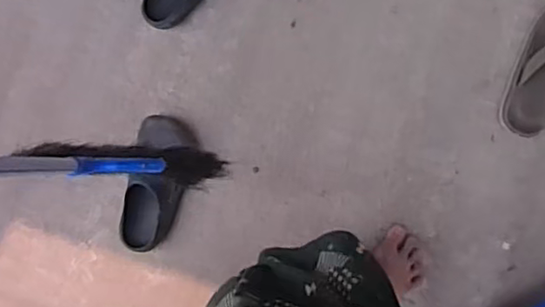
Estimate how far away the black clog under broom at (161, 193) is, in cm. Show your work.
Opposite edges: (174, 116), (138, 252)
True size ≈ 26.3 cm
Size in the image = √((174 - 138)² + (252 - 116)²) = 141 px
Focal length ≈ 620 px
Depth = focal length × true size / size in the image = 620 × 26.3 / 141 = 115.6 cm
